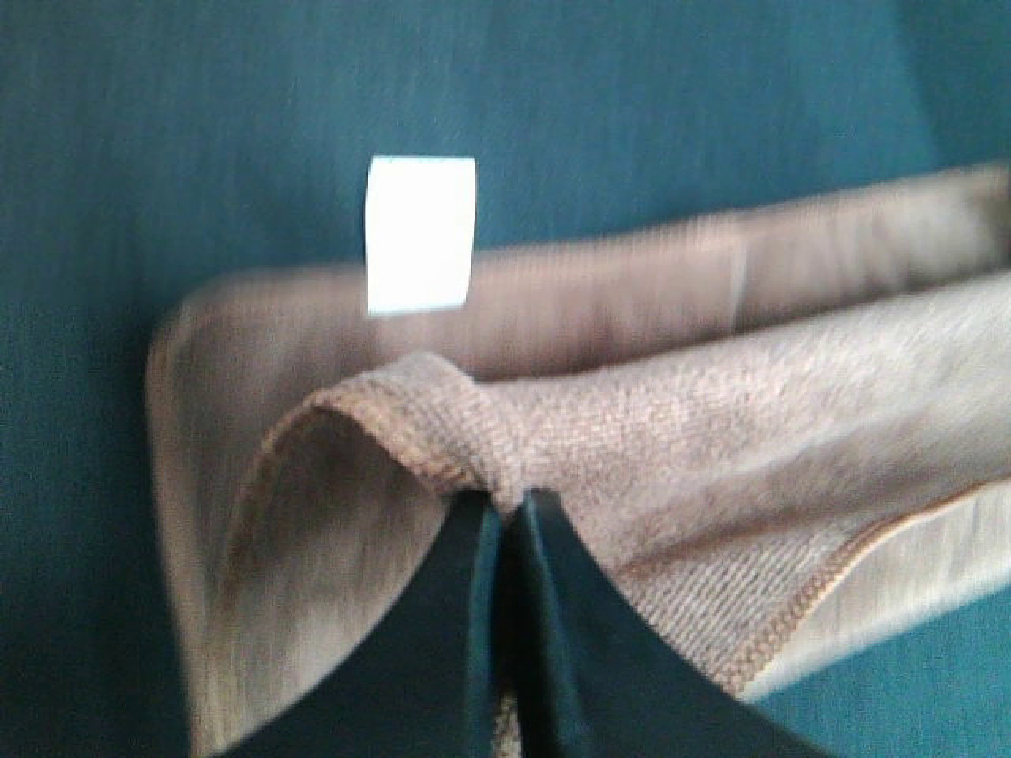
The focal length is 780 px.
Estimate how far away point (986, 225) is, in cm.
30.1
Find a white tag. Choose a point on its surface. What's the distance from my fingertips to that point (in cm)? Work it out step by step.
Where the fingertips would meet: at (502, 549), depth ≈ 12.1 cm
White tag: at (420, 234), depth ≈ 20.9 cm
Forward = object depth − fingertip depth = 20.9 − 12.1 = 8.8 cm
Right of the fingertips ≈ -2.2 cm
Down from the fingertips ≈ -6.1 cm
Distance = √(forward² + right² + down²) = √(8.8² + (-2.2)² + (-6.1)²) = 10.9 cm
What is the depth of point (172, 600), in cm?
16.9
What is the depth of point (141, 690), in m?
0.164
